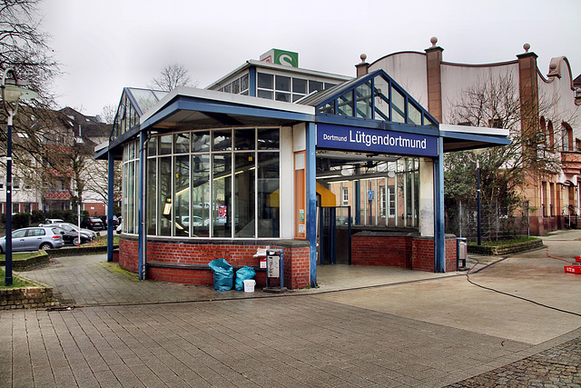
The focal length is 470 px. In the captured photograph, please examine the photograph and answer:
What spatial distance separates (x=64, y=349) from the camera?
616 centimetres

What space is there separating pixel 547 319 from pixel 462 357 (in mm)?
2919

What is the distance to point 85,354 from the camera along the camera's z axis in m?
5.92

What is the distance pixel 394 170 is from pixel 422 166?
69.5 inches

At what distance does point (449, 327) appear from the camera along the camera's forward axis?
289 inches

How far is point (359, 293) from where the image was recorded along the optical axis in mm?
10461

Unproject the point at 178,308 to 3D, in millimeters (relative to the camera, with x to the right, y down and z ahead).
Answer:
(-2144, 2188, 9008)

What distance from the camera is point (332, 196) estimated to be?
51.1 ft

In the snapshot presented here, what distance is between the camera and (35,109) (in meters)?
17.1

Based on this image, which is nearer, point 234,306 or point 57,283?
point 234,306

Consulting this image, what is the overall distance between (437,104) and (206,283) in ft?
80.7

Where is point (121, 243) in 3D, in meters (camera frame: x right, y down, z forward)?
(-5.36, 1.55, 14.91)

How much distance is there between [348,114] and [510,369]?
26.3 ft

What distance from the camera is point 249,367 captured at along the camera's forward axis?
17.7 feet

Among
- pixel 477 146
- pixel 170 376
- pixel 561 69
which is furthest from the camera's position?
pixel 561 69

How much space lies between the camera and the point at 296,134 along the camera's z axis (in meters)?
11.6

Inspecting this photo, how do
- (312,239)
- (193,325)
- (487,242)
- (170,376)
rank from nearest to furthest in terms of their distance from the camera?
(170,376)
(193,325)
(312,239)
(487,242)

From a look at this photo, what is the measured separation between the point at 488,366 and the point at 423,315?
2.80m

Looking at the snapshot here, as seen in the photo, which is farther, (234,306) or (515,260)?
(515,260)

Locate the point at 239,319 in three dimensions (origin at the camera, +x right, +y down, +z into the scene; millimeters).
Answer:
(-871, 2128, 8000)

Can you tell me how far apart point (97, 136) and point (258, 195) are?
47.4m

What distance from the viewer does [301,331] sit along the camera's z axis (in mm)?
7172
